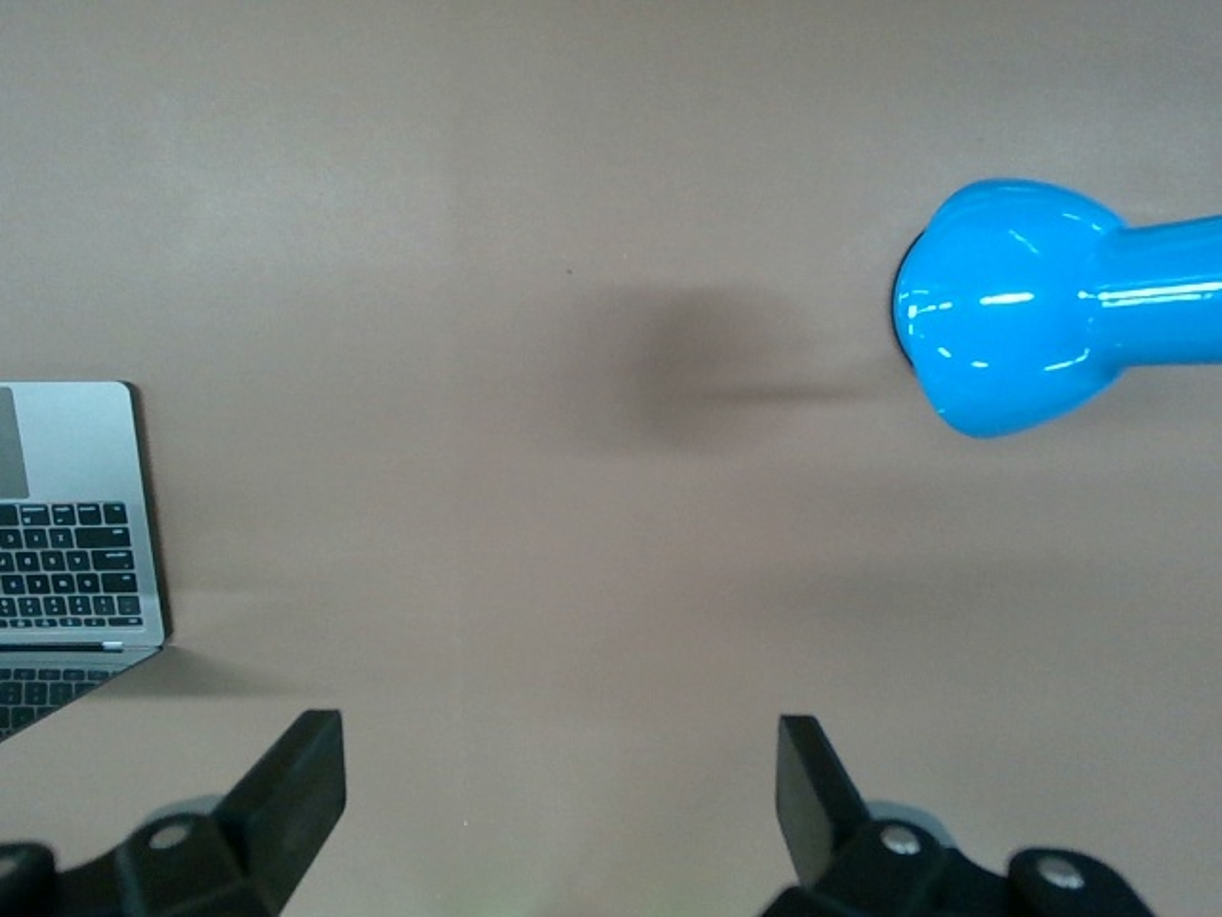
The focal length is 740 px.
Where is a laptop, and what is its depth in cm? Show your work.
Pixel: (83, 597)
Edges: (84, 383), (84, 692)
Apparent span = 692 - 383 = 309 px
Real span ≈ 22.2 cm
Depth = focal length · real span / apparent span = 740 · 22.2 / 309 = 53.2 cm
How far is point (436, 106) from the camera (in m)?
0.515
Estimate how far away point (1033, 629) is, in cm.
60.3
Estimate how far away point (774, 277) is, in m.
0.544
